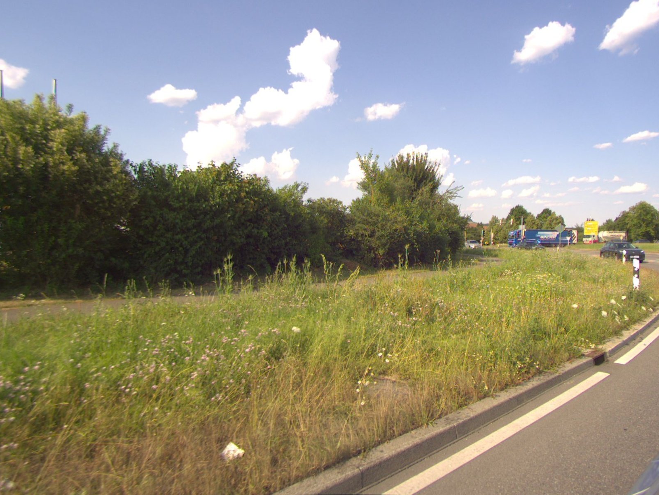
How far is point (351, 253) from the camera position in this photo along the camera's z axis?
17828 mm

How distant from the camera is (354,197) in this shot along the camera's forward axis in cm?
2078

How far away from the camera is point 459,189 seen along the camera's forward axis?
82.4 ft

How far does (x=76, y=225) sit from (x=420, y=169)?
3107 centimetres

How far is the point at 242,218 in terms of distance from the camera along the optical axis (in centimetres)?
1171

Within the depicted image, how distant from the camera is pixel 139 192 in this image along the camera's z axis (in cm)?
947

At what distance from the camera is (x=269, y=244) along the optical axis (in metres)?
13.2

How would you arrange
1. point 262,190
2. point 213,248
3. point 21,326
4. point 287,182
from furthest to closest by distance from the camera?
point 287,182 > point 262,190 > point 213,248 > point 21,326

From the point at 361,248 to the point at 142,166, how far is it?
30.2 feet

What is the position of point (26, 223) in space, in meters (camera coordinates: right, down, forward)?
(-5.97, -0.45, 8.39)

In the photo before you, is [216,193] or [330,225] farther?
[330,225]

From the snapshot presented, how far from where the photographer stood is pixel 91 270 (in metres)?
9.86

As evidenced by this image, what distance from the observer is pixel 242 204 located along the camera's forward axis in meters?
11.7

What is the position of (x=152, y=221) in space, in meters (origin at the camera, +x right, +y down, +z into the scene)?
(-4.19, -0.61, 9.96)

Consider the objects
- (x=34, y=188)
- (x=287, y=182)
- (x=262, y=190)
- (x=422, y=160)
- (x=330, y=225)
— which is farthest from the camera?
(x=422, y=160)

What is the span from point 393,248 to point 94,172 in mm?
11346

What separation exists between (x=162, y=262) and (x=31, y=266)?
258 centimetres

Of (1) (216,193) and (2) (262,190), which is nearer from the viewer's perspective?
(1) (216,193)

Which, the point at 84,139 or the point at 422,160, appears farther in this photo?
the point at 422,160

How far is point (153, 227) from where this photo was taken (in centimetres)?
1032

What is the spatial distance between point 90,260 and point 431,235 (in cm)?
1483

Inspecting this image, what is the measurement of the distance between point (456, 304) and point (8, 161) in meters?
8.22

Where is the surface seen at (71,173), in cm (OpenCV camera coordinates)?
(-497, -138, 815)
